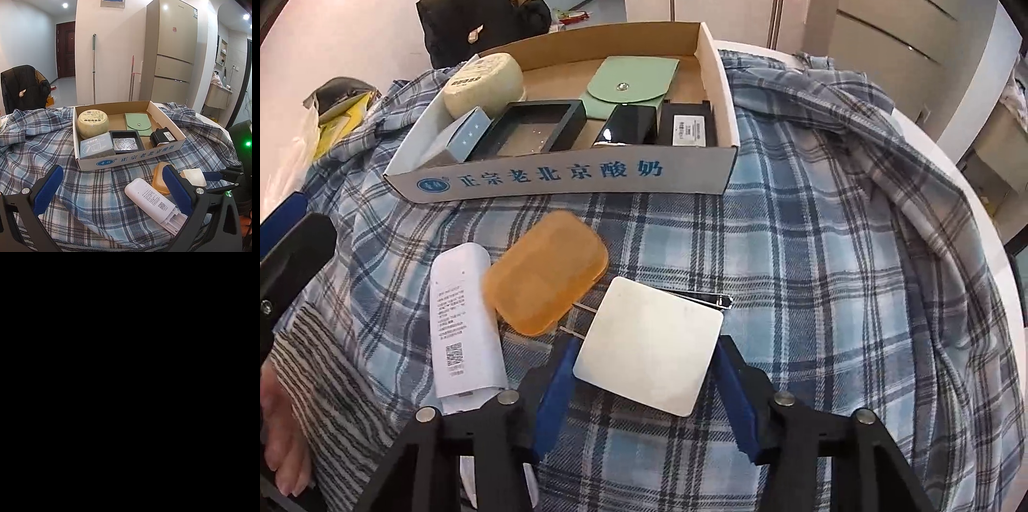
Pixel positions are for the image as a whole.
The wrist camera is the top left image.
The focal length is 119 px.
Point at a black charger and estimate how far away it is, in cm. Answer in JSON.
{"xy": [163, 138], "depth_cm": 25.1}
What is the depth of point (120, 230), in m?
0.127
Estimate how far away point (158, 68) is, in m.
1.089
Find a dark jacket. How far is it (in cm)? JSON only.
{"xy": [24, 89], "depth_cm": 101.7}
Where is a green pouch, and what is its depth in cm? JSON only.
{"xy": [138, 123], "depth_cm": 32.8}
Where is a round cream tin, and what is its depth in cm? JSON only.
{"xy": [93, 124], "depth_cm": 24.4}
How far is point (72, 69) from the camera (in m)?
3.642
